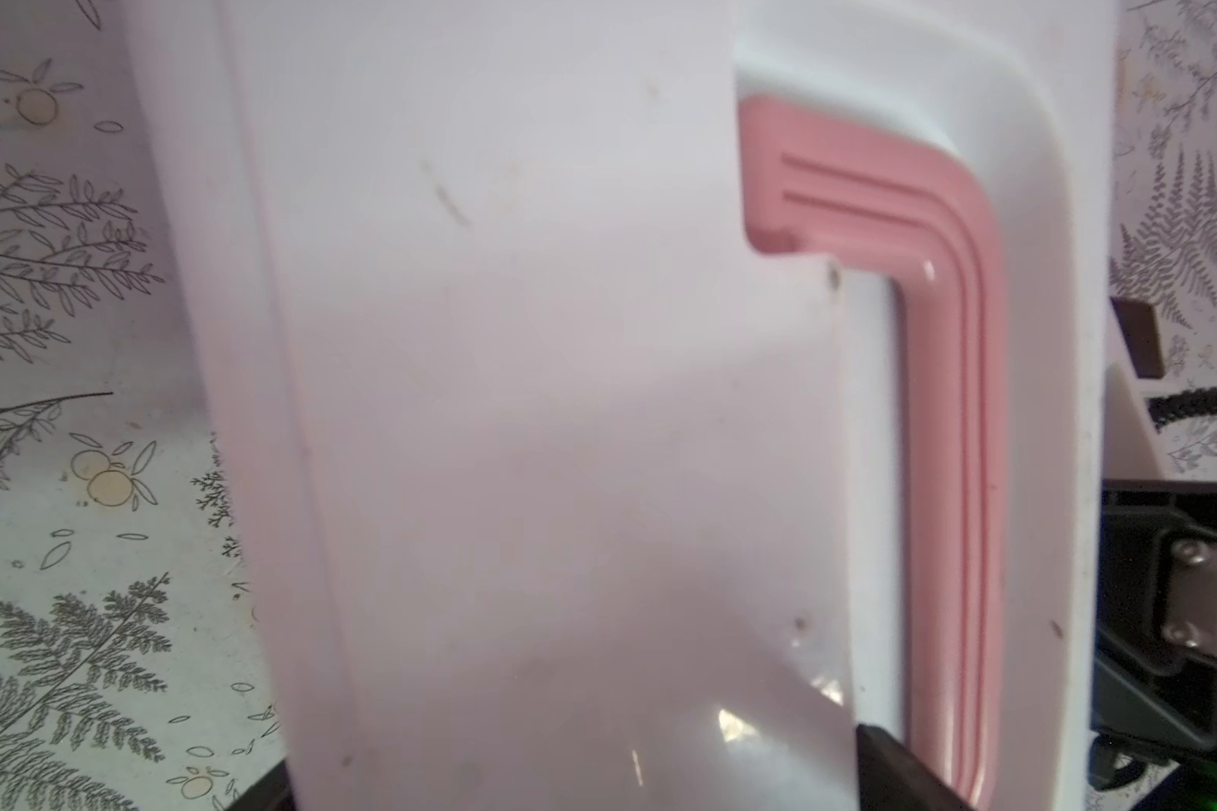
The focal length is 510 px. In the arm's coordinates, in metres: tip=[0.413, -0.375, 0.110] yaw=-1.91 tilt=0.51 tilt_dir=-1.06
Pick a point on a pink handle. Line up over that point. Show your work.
Pink handle: at (861, 195)
Going straight down, the gripper lands at: (502, 579)
Error right in the picture ≈ 0.032 m
Error up in the picture ≈ 0.088 m
Picture right, in the arm's axes = (cos(yaw), sin(yaw)) = (cos(-1.91), sin(-1.91)) = (-0.333, -0.943)
Picture up, in the arm's axes = (-sin(yaw), cos(yaw)) = (0.943, -0.333)
Move = error right * picture right + error up * picture up = 0.032 * (-0.333, -0.943) + 0.088 * (0.943, -0.333) = (0.072, -0.059) m
New position = tip + move = (0.413, -0.375) + (0.072, -0.059) = (0.485, -0.434) m
Length of the move = sqrt(0.072^2 + (-0.059)^2) = 0.093 m
Lined up already (within 0.02 m)? 0.093 >= 0.02, so no
